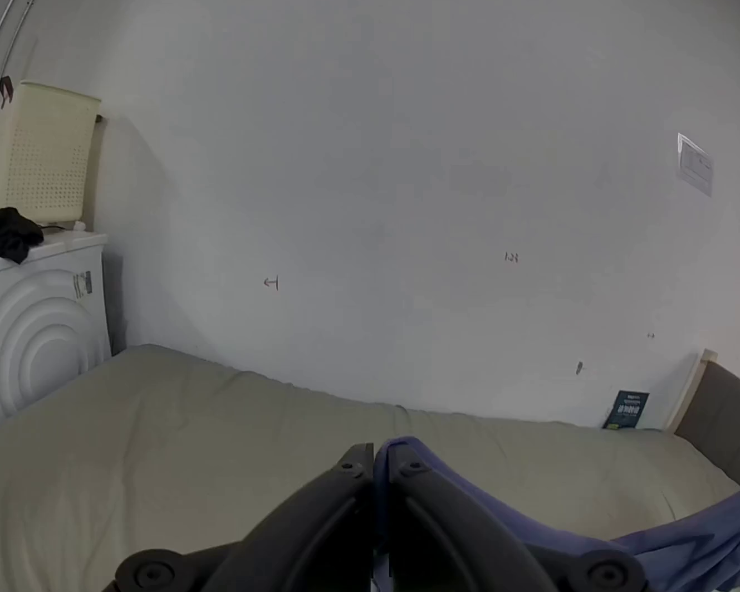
Report the depth value at the point at column 270, row 72. (in inches) Use a full sentence.
Looking through the camera, the point at column 270, row 72 is about 29.8 inches away.
Report the depth value at the point at column 334, row 402. (in inches) Use a full sentence.
Looking through the camera, the point at column 334, row 402 is about 32.8 inches away.
Report the depth value at the point at column 384, row 390. (in inches) Use a full sentence.
Looking through the camera, the point at column 384, row 390 is about 36.8 inches away.
Report the depth value at the point at column 612, row 382. (in inches) Use a full sentence.
Looking through the camera, the point at column 612, row 382 is about 33.9 inches away.
Report the depth value at the point at column 498, row 125. (in inches) Use a full sentence.
Looking through the camera, the point at column 498, row 125 is about 28.9 inches away.
Report the depth value at the point at column 346, row 87. (in inches) Use a full sentence.
Looking through the camera, the point at column 346, row 87 is about 29.6 inches away.
Say the depth of the point at column 612, row 265. (in inches) Use a full sentence.
The camera sees the point at column 612, row 265 at a depth of 30.8 inches.
